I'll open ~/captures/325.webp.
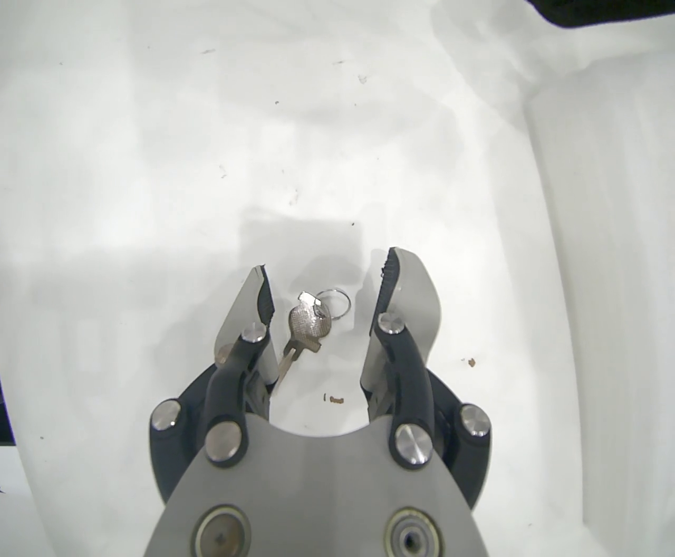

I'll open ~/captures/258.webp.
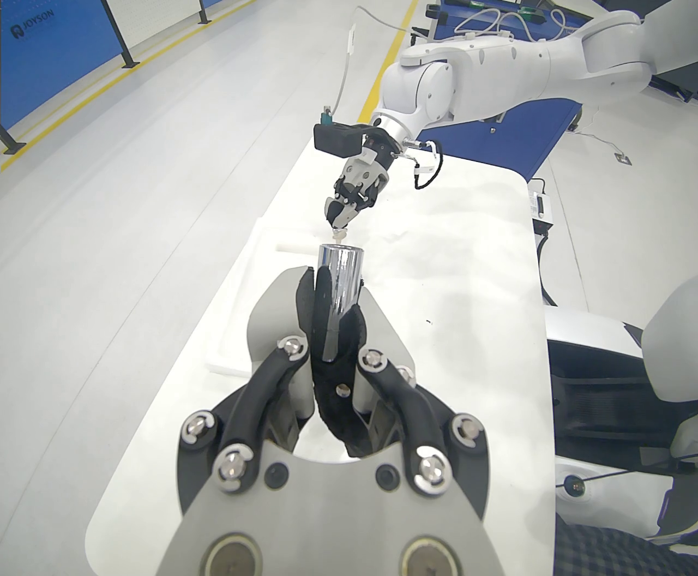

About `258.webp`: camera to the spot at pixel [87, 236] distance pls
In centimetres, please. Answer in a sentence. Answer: That's 134cm.
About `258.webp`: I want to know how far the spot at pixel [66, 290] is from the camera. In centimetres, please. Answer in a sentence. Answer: I'd estimate 118cm.
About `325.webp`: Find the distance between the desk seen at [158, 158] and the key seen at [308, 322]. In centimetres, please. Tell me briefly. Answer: Roughly 12cm.
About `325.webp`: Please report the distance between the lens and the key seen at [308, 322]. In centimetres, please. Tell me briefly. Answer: Around 14cm.
